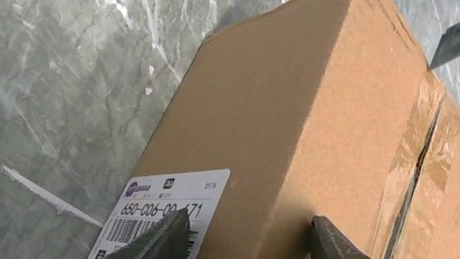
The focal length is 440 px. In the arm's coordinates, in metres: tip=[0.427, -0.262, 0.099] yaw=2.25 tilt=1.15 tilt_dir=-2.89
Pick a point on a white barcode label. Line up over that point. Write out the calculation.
White barcode label: at (149, 198)
Spot straight below the gripper: (248, 224)
Error right in the picture ≈ -0.005 m
Error up in the picture ≈ 0.009 m
Picture right, in the arm's axes = (cos(yaw), sin(yaw)) = (cos(2.25), sin(2.25)) = (-0.628, 0.778)
Picture up, in the arm's axes = (-sin(yaw), cos(yaw)) = (-0.778, -0.628)
Move = error right × picture right + error up × picture up = -0.005 × (-0.628, 0.778) + 0.009 × (-0.778, -0.628) = (-0.004, -0.010) m
Target = tip + move = (0.427, -0.262) + (-0.004, -0.010) = (0.423, -0.272) m
Distance to move = √((-0.004)² + (-0.010)²) = 0.011 m
Lined up before the move (within 0.02 m)? 0.011 < 0.02, so yes
